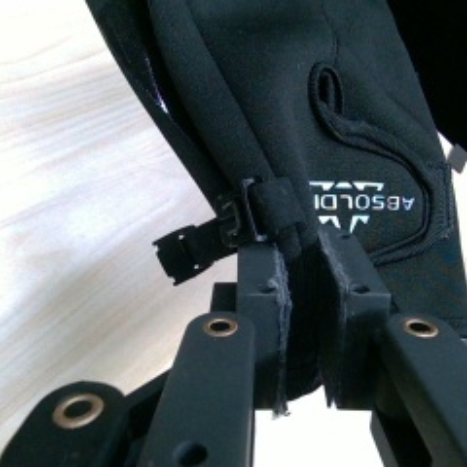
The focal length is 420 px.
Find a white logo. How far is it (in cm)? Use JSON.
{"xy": [355, 197], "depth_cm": 11.4}
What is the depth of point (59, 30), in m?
0.307
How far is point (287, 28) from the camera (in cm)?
11.2
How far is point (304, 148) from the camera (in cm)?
10.4
